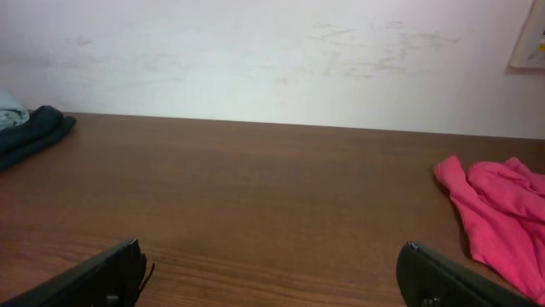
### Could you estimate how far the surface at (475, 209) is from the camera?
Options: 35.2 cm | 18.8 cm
35.2 cm

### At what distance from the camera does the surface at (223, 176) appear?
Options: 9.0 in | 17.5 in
17.5 in

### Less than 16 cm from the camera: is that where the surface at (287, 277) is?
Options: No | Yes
No

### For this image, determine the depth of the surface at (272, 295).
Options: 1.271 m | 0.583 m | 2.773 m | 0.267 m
0.267 m

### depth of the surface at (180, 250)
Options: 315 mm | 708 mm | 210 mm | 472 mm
315 mm

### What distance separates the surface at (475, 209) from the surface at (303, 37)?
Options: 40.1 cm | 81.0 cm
40.1 cm

